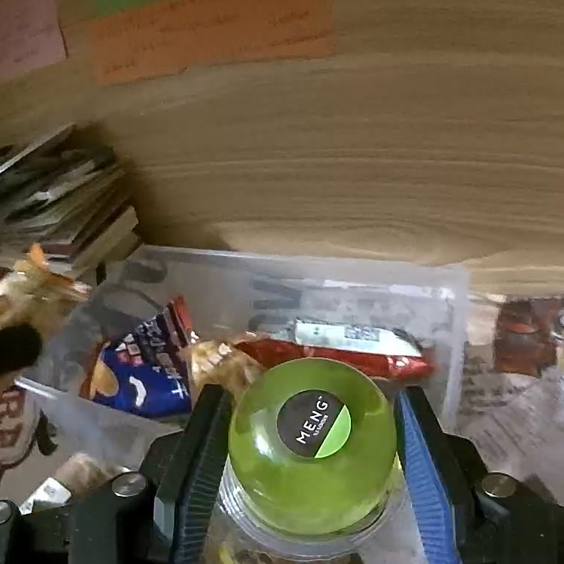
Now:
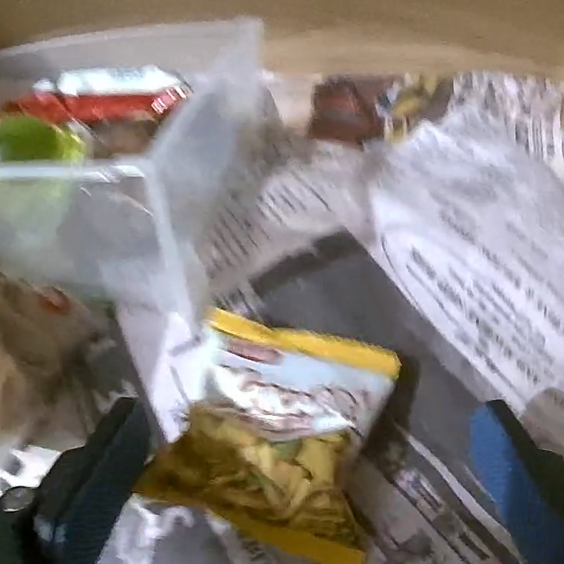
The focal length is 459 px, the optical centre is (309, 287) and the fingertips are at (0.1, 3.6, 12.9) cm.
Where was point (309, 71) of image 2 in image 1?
[491, 290]
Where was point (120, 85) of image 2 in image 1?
[355, 343]
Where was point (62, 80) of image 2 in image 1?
[296, 329]
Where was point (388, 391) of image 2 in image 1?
out of view
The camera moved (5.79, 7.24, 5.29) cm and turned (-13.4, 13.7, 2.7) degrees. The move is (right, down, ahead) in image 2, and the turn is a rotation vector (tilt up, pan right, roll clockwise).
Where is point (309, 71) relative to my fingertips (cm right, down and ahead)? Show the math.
Same point in image 1: (491, 290)
Lens distortion: too large to triangulate
Depth ~ 31.3 cm
Right of the camera ~ 0.0 cm
Down from the camera ~ -16.0 cm
Offset = (right, down, depth) - fingertips = (0.0, -16.0, 31.3) - (0.1, 3.6, 12.9) = (-0.1, -19.6, 18.4) cm
Between the fingers? no
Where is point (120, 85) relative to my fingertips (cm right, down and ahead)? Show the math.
Same point in image 1: (355, 343)
Lens distortion: too large to triangulate
Depth ~ 19.6 cm
Right of the camera ~ -9.3 cm
Down from the camera ~ -10.0 cm
Offset = (right, down, depth) - fingertips = (-9.3, -10.0, 19.6) - (0.1, 3.6, 12.9) = (-9.4, -13.6, 6.7) cm
Between the fingers? no
